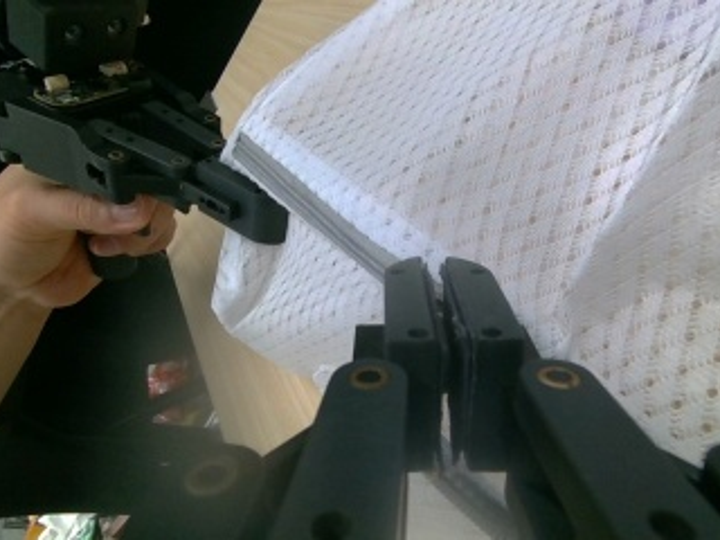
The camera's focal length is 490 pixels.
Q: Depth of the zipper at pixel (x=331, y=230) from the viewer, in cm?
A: 14.9 centimetres from the camera.
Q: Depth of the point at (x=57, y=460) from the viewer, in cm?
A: 48.7 centimetres from the camera.
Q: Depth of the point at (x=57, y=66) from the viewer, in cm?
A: 18.2 centimetres from the camera.
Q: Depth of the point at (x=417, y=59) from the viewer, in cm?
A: 16.9 centimetres from the camera.
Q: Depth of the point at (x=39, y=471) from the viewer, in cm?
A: 48.7 centimetres from the camera.
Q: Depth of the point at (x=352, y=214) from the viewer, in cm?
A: 14.5 centimetres from the camera.
